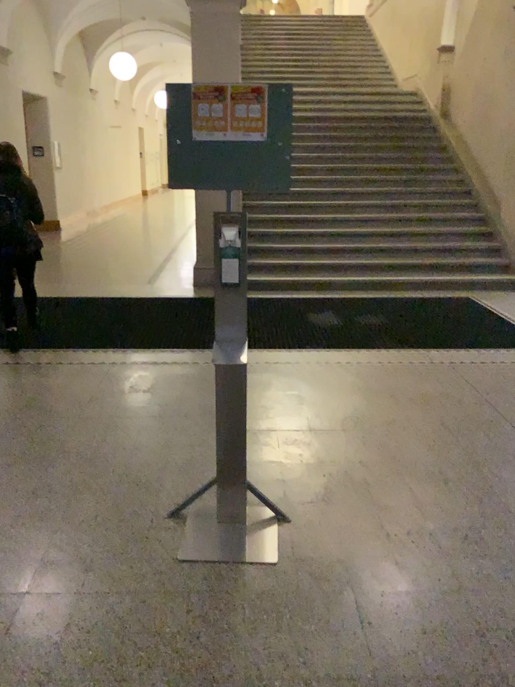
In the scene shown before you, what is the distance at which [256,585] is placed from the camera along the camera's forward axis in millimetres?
2350

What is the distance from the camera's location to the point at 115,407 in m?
3.98

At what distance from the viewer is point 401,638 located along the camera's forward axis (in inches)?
83.2

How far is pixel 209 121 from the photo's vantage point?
2.46 metres

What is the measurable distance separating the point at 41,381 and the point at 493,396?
311cm

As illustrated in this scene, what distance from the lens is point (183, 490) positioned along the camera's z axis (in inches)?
119

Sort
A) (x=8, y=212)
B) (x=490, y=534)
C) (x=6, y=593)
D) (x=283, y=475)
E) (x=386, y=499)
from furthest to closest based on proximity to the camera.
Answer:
1. (x=8, y=212)
2. (x=283, y=475)
3. (x=386, y=499)
4. (x=490, y=534)
5. (x=6, y=593)

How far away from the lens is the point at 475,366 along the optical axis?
191 inches

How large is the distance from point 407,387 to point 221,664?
2.74 meters

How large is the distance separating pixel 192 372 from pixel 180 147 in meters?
2.37

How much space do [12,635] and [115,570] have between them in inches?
17.2

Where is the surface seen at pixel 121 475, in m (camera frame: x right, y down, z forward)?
(-0.68, 0.66, 3.15)

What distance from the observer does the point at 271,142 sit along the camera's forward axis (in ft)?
8.05

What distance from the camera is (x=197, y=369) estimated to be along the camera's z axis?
4.70 metres

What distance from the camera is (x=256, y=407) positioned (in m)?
4.02

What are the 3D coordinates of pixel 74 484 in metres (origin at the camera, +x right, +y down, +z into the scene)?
(-0.89, 0.69, 3.05)

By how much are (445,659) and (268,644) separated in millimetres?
567

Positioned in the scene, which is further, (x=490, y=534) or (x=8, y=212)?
(x=8, y=212)

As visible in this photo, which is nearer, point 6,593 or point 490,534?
point 6,593

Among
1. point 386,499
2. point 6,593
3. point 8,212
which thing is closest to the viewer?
point 6,593

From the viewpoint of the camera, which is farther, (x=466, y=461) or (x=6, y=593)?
(x=466, y=461)

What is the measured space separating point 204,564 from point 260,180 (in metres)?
1.53

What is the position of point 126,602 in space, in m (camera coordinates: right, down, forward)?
(-0.47, 0.92, 2.25)
